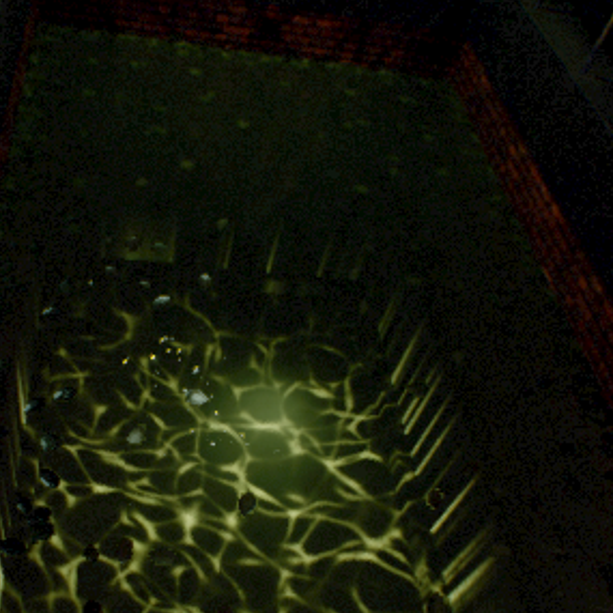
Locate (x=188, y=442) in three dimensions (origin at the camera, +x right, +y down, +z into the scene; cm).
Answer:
(-160, 183, 902)

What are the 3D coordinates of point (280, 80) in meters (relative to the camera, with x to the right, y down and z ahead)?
(-0.38, -2.54, 8.87)

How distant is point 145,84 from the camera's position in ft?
28.3

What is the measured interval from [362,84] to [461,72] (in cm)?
111

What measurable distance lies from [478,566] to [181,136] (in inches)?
243

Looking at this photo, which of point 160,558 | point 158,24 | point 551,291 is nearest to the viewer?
point 160,558

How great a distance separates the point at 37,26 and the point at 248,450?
216 inches

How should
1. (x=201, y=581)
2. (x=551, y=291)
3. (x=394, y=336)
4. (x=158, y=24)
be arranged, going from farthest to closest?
(x=394, y=336)
(x=158, y=24)
(x=201, y=581)
(x=551, y=291)

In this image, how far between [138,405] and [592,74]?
6096 millimetres

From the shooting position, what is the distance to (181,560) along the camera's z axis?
767 cm

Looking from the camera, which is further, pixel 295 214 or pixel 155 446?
pixel 295 214

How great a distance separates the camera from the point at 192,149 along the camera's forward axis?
925cm

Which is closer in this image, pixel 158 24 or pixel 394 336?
pixel 158 24

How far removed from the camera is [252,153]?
30.9 feet

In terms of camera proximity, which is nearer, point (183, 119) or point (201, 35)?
point (201, 35)

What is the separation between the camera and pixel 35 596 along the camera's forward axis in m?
6.34

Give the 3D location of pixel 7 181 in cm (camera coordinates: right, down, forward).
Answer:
(-253, -102, 586)

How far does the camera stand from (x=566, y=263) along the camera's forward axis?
21.1ft

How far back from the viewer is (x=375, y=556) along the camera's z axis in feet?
26.1

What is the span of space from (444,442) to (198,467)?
311 cm

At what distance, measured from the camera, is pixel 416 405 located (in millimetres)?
8824

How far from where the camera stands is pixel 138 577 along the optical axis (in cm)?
726

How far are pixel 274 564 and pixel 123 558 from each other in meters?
4.68
